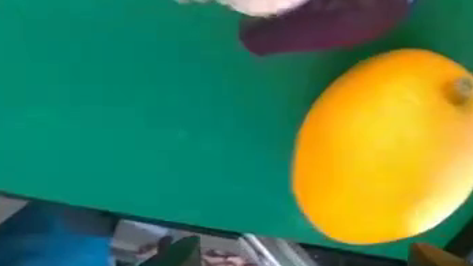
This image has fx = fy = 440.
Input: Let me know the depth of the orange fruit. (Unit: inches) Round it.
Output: about 5 inches
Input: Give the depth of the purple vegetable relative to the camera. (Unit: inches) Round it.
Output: about 4 inches
